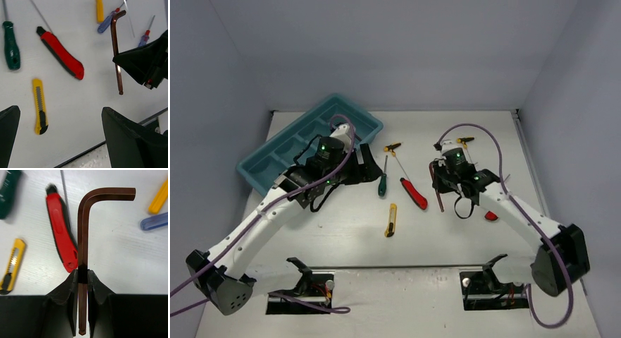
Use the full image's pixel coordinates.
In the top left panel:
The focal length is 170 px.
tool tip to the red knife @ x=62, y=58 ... 26 centimetres
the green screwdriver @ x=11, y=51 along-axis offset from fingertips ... 19 centimetres
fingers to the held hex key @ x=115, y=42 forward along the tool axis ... 20 centimetres
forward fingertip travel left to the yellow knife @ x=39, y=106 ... 14 centimetres
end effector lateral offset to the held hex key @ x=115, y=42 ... 10 centimetres to the right
